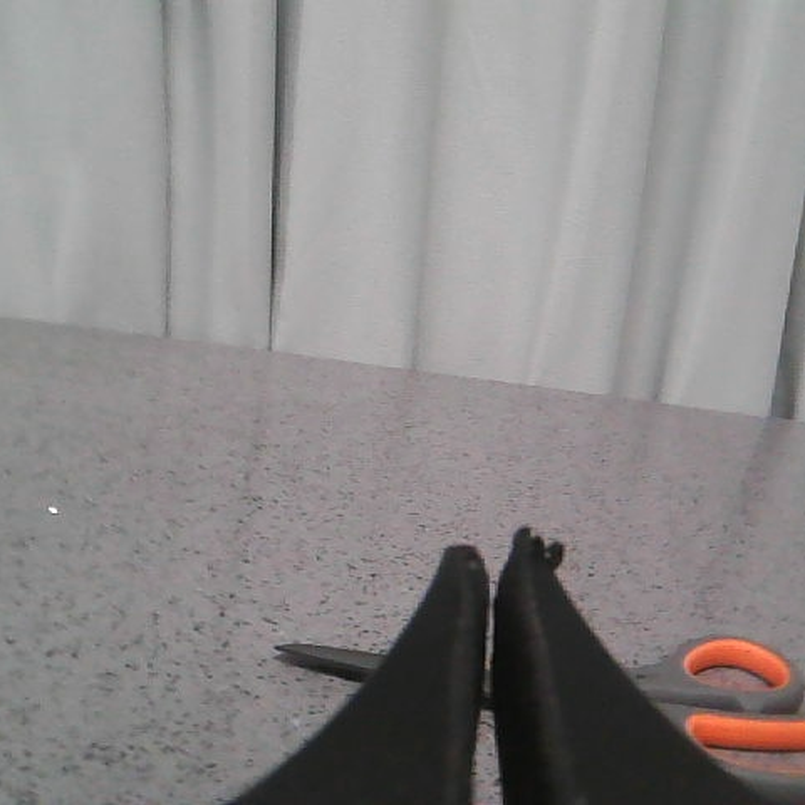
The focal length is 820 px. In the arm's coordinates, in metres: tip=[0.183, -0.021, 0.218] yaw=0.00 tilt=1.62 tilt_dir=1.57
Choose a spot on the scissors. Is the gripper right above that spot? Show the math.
Scissors: pixel (742, 720)
Going straight down, the gripper lands: below the image
Gap right in the image ≈ 0.106 m
Gap up in the image ≈ 0.126 m
Image right, in the arm's axes = (cos(yaw), sin(yaw)) = (cos(0.00), sin(0.00)) = (1.000, 0.000)
Image up, in the arm's axes = (-sin(yaw), cos(yaw)) = (0.000, 1.000)
Move = gap right × image right + gap up × image up = 0.106 × (1.000, 0.000) + 0.126 × (0.000, 1.000) = (0.106, 0.126) m
Target = tip + move = (0.183, -0.021) + (0.106, 0.126) = (0.289, 0.105) m
Distance to move = √(0.106² + 0.126²) = 0.165 m
Lined up (within 0.02 m)? 0.165 ≥ 0.02, so no
